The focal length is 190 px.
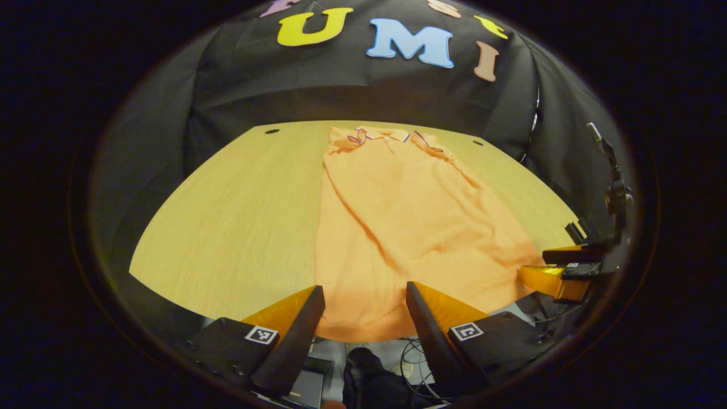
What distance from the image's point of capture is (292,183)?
0.31 m

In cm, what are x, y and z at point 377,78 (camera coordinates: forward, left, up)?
(58.3, -5.7, 63.7)

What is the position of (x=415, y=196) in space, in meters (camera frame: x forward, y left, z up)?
(0.296, -0.086, 0.025)

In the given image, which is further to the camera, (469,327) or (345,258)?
(345,258)

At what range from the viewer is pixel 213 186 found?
28.8cm

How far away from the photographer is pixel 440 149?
16.58 inches

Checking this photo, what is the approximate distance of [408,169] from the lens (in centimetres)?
36.7

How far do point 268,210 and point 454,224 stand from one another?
0.28 metres

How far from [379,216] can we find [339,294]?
0.13 meters

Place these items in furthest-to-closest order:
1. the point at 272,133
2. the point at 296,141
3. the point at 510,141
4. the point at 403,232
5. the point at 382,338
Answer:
the point at 510,141, the point at 272,133, the point at 296,141, the point at 403,232, the point at 382,338

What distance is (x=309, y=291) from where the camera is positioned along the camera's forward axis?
125 millimetres

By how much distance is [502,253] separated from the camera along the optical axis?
0.19 meters

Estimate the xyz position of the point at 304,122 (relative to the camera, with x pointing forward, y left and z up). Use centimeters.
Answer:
(68.7, 26.4, 43.1)

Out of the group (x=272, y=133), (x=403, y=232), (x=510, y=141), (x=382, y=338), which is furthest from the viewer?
(x=510, y=141)

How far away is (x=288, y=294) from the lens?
0.504 ft

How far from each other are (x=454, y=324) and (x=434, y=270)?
11.9 cm

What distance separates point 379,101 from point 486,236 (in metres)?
0.74

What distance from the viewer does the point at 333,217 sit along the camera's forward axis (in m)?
0.24

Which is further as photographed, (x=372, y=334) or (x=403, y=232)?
(x=403, y=232)

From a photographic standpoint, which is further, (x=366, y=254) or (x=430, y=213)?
(x=430, y=213)

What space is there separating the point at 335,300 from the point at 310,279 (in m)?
0.04

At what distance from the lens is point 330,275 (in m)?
0.18

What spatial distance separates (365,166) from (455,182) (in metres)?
0.19
